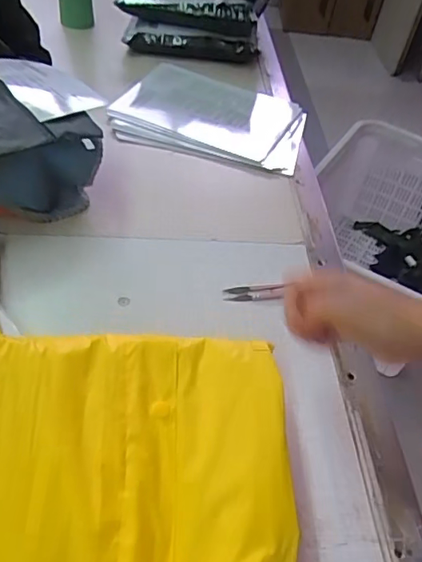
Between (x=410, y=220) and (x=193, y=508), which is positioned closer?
(x=193, y=508)

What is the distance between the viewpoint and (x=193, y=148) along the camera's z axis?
0.844 m

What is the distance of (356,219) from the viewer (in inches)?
92.59

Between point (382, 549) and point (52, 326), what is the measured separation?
0.408 meters

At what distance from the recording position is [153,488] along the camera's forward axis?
35.1 cm

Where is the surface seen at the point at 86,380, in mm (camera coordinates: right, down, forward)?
(-96, 78, 381)

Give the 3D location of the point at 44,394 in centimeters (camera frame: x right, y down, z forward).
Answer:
(-12.2, 8.4, 35.9)

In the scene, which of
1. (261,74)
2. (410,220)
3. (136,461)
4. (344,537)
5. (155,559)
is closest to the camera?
(155,559)

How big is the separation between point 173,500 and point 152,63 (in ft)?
3.156

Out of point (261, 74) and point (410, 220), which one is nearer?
point (261, 74)

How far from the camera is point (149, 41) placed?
1.072m

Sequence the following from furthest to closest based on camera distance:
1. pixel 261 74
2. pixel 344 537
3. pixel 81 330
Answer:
pixel 261 74
pixel 81 330
pixel 344 537

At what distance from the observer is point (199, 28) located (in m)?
1.056

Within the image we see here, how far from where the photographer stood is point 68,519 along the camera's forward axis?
0.320m

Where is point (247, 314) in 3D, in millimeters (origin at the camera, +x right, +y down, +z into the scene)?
(45, 43, 615)

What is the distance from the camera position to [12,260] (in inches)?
24.80

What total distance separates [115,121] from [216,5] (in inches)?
14.77

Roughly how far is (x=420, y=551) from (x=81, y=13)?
3.725 ft

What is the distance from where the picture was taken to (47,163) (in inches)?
24.45

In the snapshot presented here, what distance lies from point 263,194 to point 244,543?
24.36 inches

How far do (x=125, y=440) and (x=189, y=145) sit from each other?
58.8cm

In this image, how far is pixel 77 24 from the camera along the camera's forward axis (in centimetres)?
112.5

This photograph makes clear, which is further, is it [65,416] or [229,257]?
[229,257]
